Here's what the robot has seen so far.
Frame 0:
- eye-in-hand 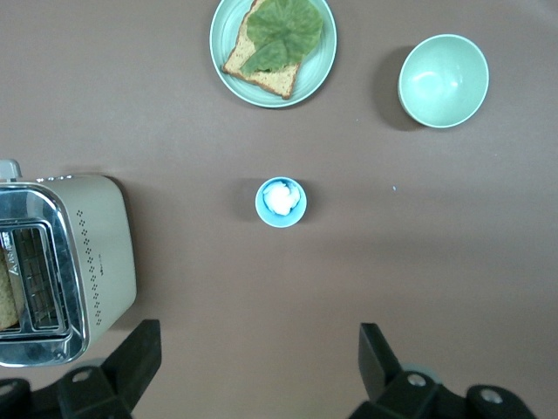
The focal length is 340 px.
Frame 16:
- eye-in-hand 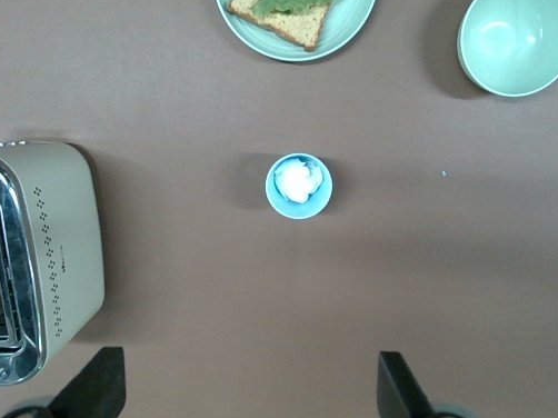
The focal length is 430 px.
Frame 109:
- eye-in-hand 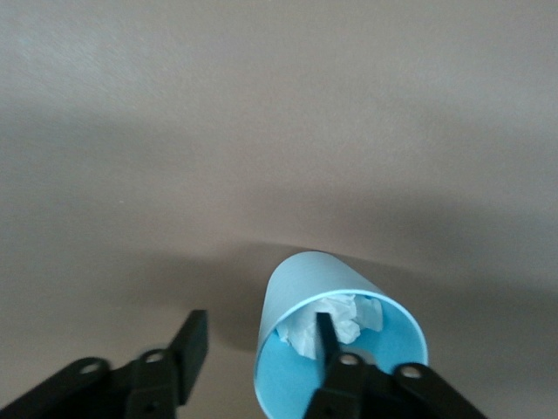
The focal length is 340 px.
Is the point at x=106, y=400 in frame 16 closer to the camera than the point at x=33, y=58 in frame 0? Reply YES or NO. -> YES
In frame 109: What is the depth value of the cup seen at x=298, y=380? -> 17.5 centimeters
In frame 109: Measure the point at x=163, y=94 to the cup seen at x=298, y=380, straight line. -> 17.3 centimeters
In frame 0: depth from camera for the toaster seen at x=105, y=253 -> 50.3 centimeters
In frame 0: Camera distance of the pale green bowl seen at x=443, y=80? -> 54.4 centimeters
